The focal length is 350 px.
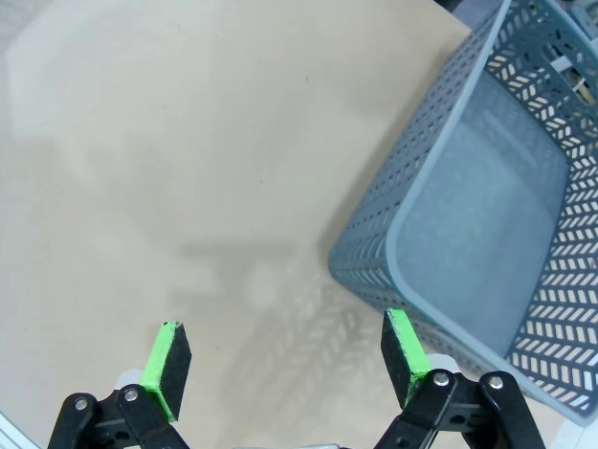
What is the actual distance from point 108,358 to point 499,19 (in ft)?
1.179

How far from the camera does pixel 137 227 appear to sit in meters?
0.233

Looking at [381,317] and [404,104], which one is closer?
[381,317]

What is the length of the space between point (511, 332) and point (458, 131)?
19.7cm

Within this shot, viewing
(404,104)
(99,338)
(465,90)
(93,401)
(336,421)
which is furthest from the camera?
(404,104)

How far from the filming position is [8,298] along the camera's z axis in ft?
0.664

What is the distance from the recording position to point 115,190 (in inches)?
9.18

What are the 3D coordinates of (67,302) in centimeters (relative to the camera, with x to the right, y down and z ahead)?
(-17.2, 5.6, 21.4)

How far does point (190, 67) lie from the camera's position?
257 millimetres

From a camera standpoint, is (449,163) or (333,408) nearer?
(333,408)

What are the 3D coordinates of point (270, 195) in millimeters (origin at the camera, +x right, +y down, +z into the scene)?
(-21, -21, 255)

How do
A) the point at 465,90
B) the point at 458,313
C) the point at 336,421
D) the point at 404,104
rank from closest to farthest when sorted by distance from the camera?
the point at 465,90 → the point at 336,421 → the point at 458,313 → the point at 404,104

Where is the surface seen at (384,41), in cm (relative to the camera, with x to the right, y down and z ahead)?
(8.2, -17.7, 29.8)

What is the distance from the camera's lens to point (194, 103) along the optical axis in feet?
0.832

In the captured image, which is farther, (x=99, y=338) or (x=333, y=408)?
(x=333, y=408)

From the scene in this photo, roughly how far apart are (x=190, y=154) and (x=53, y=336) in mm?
177

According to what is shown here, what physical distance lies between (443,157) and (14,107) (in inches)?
15.23

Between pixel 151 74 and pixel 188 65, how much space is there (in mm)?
32

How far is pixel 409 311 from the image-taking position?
0.532 feet

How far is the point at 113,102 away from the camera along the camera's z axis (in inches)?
9.47

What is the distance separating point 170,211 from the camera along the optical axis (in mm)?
239

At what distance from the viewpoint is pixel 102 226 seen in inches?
8.97

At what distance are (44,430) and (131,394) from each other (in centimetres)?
22.4
